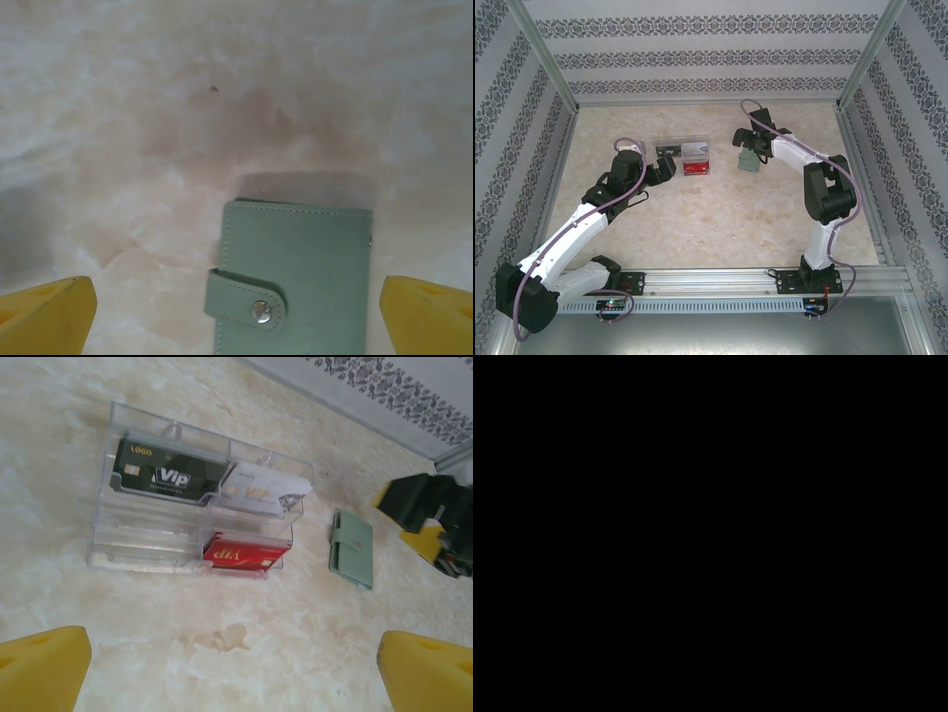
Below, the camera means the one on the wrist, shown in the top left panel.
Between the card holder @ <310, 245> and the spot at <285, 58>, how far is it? Around 11.2cm
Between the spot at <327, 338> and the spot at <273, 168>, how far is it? Around 9.3cm
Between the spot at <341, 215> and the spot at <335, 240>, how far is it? Around 1.3cm
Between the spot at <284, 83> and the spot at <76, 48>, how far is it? Around 16.6cm
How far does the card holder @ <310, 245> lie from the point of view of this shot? Around 14.6cm
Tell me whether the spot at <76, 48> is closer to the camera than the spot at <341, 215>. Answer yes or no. No
